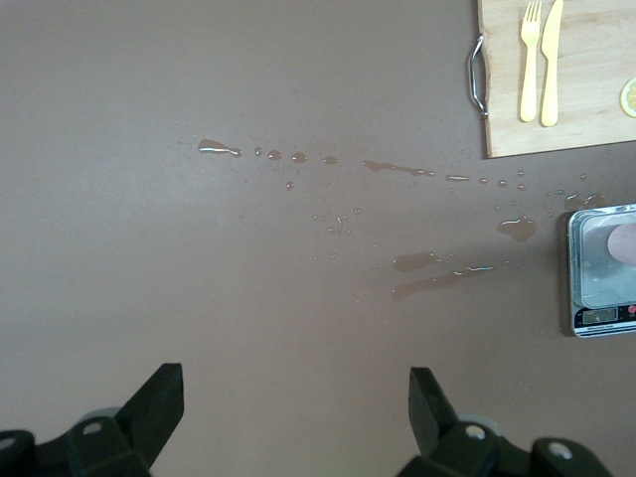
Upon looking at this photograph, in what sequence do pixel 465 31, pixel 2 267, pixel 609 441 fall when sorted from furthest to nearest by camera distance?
1. pixel 609 441
2. pixel 2 267
3. pixel 465 31

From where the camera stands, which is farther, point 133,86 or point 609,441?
point 609,441

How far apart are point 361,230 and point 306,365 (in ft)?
0.78

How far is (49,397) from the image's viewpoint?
2.047 feet

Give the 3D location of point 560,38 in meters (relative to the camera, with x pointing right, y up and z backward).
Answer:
(0.342, 0.292, -0.545)

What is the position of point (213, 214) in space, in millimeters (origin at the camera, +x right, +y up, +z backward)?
(-165, 44, -589)

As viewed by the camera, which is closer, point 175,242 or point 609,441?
point 175,242

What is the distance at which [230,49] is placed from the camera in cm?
55.4

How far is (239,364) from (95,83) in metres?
0.48

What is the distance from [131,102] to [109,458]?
58.7 centimetres

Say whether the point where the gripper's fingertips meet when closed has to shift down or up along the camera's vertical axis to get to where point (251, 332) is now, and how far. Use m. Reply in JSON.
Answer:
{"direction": "down", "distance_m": 0.081}

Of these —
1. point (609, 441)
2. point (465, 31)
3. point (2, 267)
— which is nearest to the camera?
point (465, 31)

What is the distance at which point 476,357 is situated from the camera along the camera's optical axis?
2.061 ft

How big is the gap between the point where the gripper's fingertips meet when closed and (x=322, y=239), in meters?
0.44

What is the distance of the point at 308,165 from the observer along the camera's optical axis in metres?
0.58

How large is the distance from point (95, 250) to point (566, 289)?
0.75 metres

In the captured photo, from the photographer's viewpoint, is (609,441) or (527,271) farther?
(609,441)

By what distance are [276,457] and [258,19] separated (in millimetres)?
691

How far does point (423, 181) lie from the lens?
587 mm

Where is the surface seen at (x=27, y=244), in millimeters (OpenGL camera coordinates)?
(-453, -3, -589)

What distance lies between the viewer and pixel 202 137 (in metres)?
0.57

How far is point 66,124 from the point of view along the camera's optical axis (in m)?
0.56

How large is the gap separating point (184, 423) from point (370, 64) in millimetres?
641

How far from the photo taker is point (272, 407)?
63.5cm

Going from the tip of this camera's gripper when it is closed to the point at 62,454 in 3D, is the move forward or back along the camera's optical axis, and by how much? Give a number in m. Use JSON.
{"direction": "back", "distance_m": 0.065}

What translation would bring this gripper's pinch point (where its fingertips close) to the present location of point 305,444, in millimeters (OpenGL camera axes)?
(-16, -278, -480)

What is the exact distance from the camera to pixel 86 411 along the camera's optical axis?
24.76 inches
